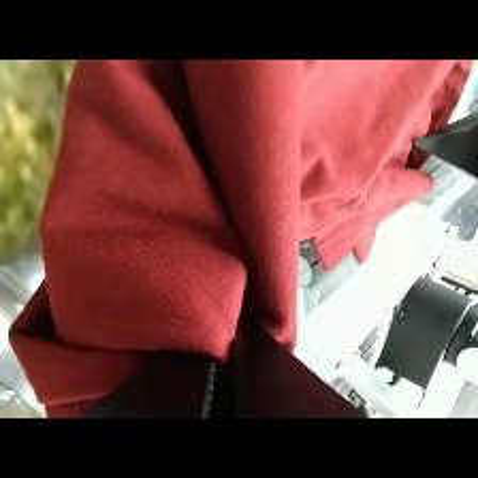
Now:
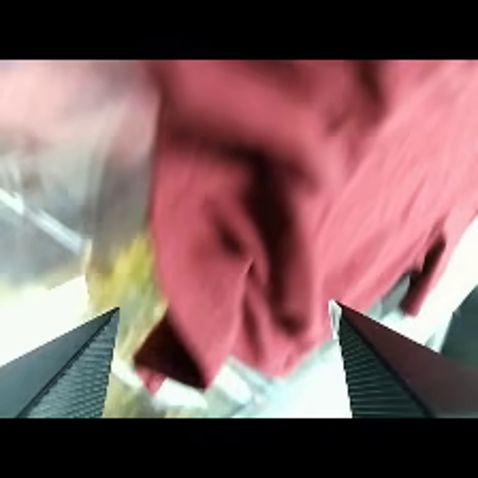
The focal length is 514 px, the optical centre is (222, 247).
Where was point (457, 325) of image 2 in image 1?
[399, 329]
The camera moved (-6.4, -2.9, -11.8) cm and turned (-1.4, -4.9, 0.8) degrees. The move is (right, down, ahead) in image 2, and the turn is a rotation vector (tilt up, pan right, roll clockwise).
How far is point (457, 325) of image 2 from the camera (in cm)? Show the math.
In image 1: (399, 329)
Lens distortion: small
With the camera's turn undone = (399, 329) rotated by (1.4, 4.9, -0.8) degrees = (450, 316)
Shift in y = 316 - 325 = -9 px, too small to triangulate
Estimated depth ≈ 77.1 cm
